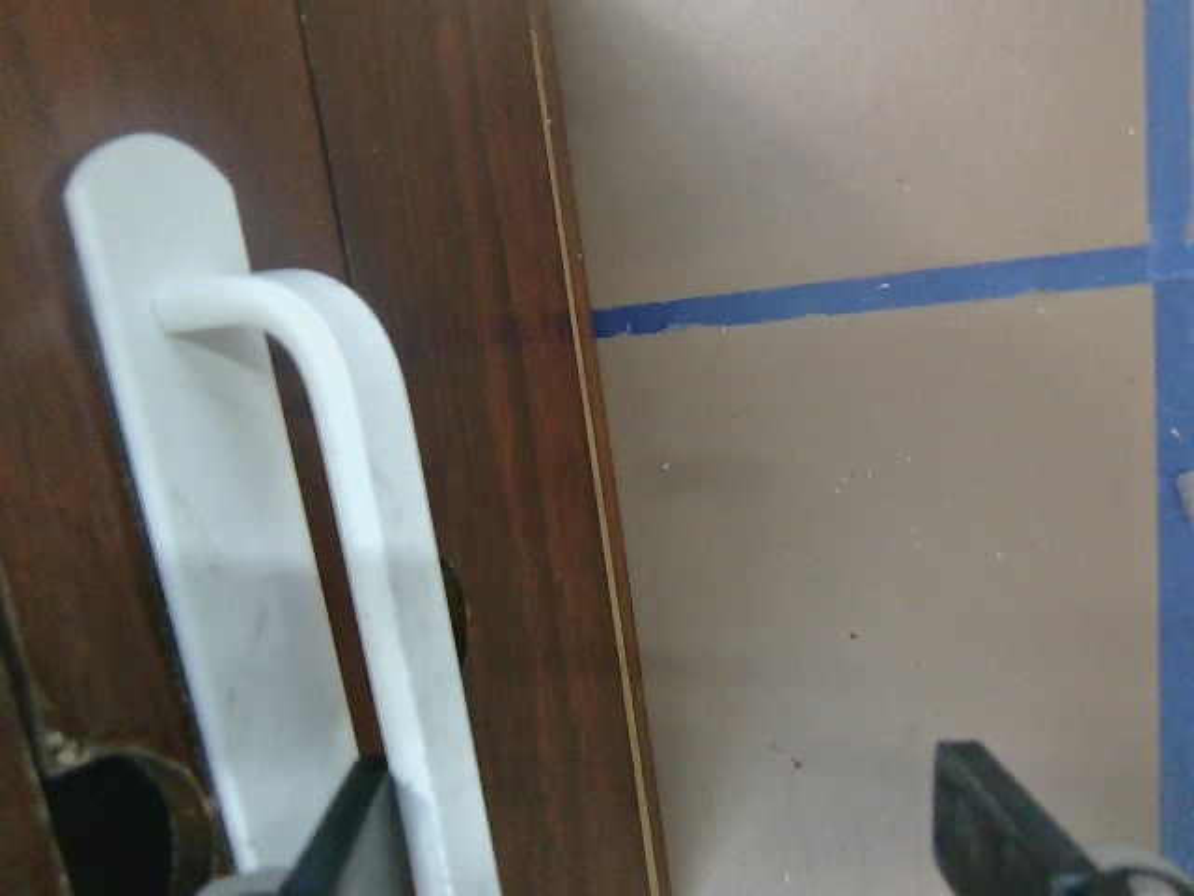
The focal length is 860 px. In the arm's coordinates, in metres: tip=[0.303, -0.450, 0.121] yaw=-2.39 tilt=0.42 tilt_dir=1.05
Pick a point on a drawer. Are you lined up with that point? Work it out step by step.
Drawer: pixel (431, 280)
Spot straight below the gripper: (794, 554)
Error right in the picture ≈ -0.070 m
Error up in the picture ≈ 0.087 m
Picture right, in the arm's axes = (cos(yaw), sin(yaw)) = (cos(-2.39), sin(-2.39)) = (-0.731, -0.683)
Picture up, in the arm's axes = (-sin(yaw), cos(yaw)) = (0.683, -0.731)
Move = error right · picture right + error up · picture up = -0.070 · (-0.731, -0.683) + 0.087 · (0.683, -0.731) = (0.111, -0.016) m
Goal = tip + move = (0.303, -0.450) + (0.111, -0.016) = (0.414, -0.466) m
Distance to move = √(0.111² + (-0.016)²) = 0.112 m
Lined up (within 0.02 m)? 0.112 ≥ 0.02, so no
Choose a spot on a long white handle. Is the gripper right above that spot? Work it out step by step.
Long white handle: pixel (364, 542)
Spot straight below the gripper: (794, 554)
Error right in the picture ≈ -0.031 m
Error up in the picture ≈ 0.053 m
Picture right, in the arm's axes = (cos(yaw), sin(yaw)) = (cos(-2.39), sin(-2.39)) = (-0.731, -0.683)
Picture up, in the arm's axes = (-sin(yaw), cos(yaw)) = (0.683, -0.731)
Move = error right · picture right + error up · picture up = -0.031 · (-0.731, -0.683) + 0.053 · (0.683, -0.731) = (0.059, -0.018) m
Goal = tip + move = (0.303, -0.450) + (0.059, -0.018) = (0.362, -0.468) m
Distance to move = √(0.059² + (-0.018)²) = 0.062 m
Lined up (within 0.02 m)? 0.062 ≥ 0.02, so no
